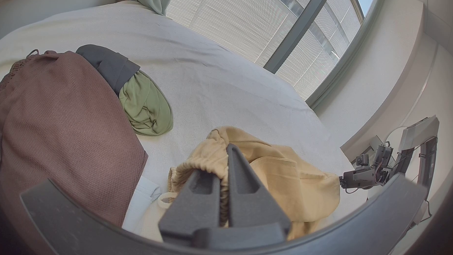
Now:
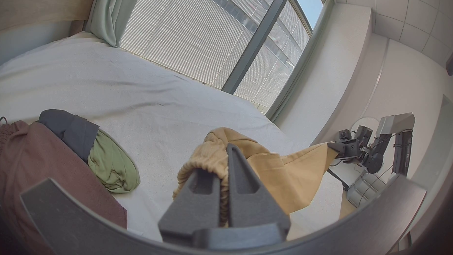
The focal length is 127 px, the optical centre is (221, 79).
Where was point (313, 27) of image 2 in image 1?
[365, 15]
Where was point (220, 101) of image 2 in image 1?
[262, 76]
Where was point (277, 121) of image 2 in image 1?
[317, 110]
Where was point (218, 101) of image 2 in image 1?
[260, 75]
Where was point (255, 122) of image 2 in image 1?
[295, 103]
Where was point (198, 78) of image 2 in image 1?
[240, 53]
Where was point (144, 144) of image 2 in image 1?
[184, 93]
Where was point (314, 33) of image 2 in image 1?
[365, 23]
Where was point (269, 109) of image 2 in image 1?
[309, 97]
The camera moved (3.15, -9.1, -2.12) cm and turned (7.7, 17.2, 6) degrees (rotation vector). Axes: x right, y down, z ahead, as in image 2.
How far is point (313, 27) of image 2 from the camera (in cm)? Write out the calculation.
Same point in image 1: (365, 15)
Lens distortion: too large to triangulate
Depth by eye: about 190.1 cm
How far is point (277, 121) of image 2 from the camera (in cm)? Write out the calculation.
Same point in image 1: (317, 110)
Lens distortion: too large to triangulate
Depth by eye: about 202.2 cm
